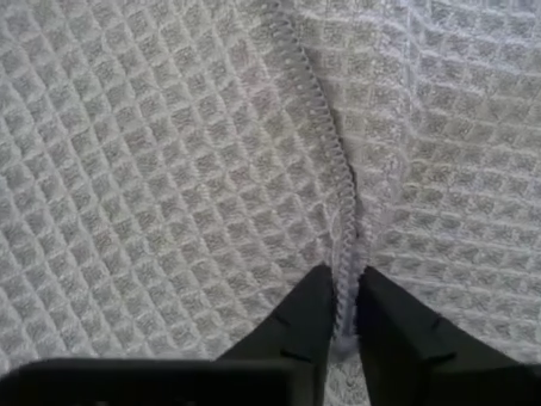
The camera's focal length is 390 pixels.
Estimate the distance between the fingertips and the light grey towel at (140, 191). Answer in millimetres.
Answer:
About 68 millimeters
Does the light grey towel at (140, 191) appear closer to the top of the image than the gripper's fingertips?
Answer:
Yes
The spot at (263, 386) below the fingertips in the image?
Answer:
Yes
